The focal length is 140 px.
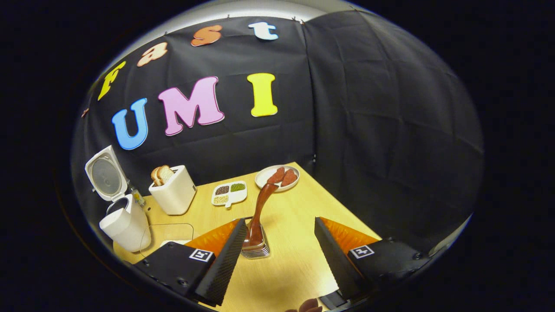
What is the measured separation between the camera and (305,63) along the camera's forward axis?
0.717 meters

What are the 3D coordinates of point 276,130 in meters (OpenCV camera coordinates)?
(-0.010, -0.196, 0.813)

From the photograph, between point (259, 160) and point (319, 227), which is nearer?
point (319, 227)

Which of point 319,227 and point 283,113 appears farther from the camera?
point 283,113

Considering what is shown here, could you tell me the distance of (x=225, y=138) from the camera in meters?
0.716

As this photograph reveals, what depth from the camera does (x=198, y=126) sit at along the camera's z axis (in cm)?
63.6

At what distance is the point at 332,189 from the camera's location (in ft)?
2.998

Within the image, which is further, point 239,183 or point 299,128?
point 299,128

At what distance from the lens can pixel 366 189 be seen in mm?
671

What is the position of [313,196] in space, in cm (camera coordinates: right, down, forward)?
(12.6, 14.9, 46.8)

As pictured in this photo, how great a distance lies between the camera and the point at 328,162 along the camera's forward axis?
35.15 inches

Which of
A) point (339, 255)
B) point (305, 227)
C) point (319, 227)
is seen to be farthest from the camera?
point (305, 227)

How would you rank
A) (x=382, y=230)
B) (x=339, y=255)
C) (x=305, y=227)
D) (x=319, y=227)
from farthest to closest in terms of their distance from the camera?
1. (x=382, y=230)
2. (x=305, y=227)
3. (x=319, y=227)
4. (x=339, y=255)

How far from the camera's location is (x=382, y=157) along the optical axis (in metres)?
0.555

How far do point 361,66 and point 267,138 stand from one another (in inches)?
28.76

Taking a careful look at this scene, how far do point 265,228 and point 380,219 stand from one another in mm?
722

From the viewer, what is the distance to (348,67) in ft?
1.733

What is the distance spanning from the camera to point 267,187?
0.297 m

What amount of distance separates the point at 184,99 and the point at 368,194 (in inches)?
47.18

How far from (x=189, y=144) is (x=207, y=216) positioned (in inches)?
17.88

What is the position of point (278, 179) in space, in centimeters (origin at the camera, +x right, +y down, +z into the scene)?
(0.0, 9.9, 58.6)

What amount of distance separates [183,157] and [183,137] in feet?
0.444

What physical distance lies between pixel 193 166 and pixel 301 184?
60.6 centimetres
